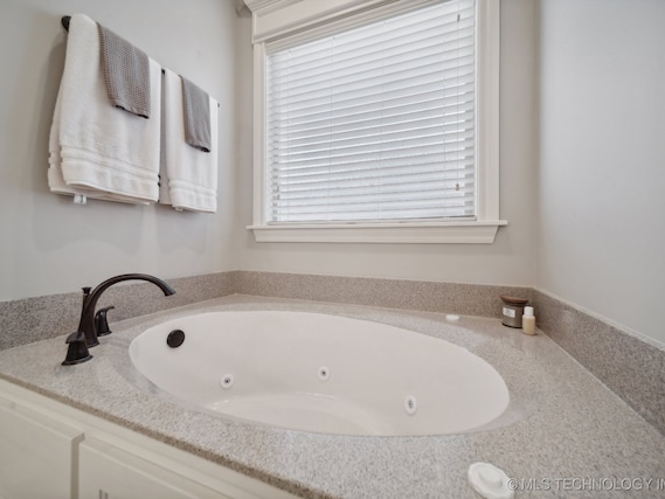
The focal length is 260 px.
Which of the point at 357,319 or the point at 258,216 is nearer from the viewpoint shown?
the point at 357,319

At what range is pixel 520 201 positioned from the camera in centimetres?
107

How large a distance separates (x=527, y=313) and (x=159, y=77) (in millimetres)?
1758

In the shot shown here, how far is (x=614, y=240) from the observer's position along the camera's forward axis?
0.55m

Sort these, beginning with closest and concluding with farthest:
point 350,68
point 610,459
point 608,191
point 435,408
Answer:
point 610,459, point 608,191, point 435,408, point 350,68

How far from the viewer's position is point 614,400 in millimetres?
488

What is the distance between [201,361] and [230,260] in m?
0.65

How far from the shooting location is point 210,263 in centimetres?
153

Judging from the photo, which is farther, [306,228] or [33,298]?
[306,228]

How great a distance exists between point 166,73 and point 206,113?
0.21 m

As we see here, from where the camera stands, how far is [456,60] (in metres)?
1.17

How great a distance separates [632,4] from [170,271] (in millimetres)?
1722

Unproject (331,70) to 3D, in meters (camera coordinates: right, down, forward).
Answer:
(0.00, -0.99, 1.43)

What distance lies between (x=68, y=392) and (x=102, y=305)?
21.9 inches

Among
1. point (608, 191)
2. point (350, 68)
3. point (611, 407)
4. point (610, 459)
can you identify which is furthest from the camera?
point (350, 68)

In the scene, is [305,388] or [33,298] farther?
[305,388]

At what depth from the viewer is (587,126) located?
668 mm

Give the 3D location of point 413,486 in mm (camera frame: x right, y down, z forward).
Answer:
(103, 299, 323)

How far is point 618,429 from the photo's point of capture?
1.33 feet

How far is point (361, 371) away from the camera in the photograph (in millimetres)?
1113

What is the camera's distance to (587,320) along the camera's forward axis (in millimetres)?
627

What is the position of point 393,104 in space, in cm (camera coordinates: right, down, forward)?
(31, -73, 129)

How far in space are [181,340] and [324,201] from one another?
0.94 metres
